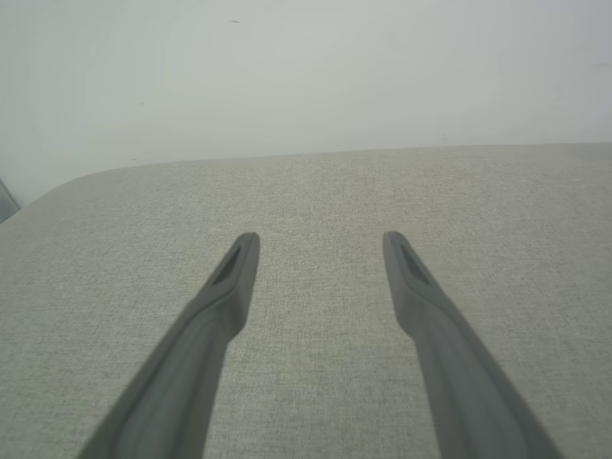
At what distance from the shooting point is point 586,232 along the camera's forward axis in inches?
9.25

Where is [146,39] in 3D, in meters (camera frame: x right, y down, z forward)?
(-0.274, -0.327, 0.537)

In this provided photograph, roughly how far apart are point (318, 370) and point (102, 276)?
19.8 centimetres

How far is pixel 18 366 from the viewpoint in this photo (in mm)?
208

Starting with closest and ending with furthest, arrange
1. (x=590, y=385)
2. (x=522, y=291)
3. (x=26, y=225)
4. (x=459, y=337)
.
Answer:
(x=459, y=337)
(x=590, y=385)
(x=522, y=291)
(x=26, y=225)

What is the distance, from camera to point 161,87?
0.584m

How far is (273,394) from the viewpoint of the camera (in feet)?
0.568

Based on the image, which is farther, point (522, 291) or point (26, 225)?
point (26, 225)

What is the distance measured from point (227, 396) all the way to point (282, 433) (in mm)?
38

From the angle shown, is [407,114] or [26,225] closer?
[26,225]

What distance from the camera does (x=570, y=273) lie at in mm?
205

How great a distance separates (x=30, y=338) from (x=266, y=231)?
183mm

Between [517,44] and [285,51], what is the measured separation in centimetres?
40.5

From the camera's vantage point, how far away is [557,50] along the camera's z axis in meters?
0.490

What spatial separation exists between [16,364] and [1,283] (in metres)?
0.112

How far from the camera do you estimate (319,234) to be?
271 mm

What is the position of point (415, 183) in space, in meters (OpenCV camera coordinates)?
(0.117, -0.050, 0.327)

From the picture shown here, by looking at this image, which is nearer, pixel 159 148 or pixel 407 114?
pixel 407 114

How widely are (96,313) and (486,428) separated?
0.259 m

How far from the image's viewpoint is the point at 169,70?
565 mm

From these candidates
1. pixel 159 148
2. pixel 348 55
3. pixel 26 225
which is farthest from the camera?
pixel 159 148

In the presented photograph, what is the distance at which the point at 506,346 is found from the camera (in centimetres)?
17.4

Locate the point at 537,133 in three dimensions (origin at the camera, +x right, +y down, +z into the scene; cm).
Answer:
(46.7, -19.4, 57.9)
